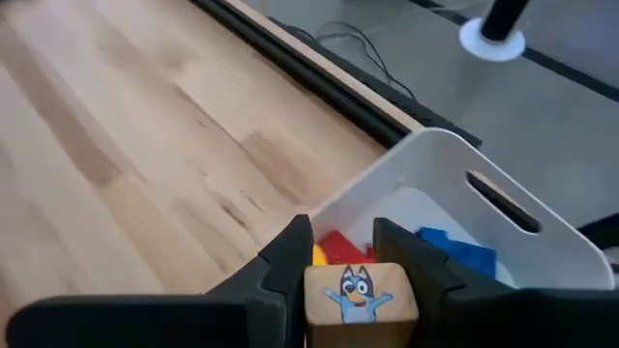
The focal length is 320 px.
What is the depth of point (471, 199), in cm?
23.2
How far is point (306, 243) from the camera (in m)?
0.083
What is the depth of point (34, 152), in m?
0.319
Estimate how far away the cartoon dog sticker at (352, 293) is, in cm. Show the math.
Real size ≈ 1.1 cm
Opposite edges: (340, 281), (375, 316)
Apparent size = √((375 - 340)² + (316 - 281)²) = 49 px
Depth = focal length × real size / apparent size = 320 × 1.1 / 49 = 7.2 cm
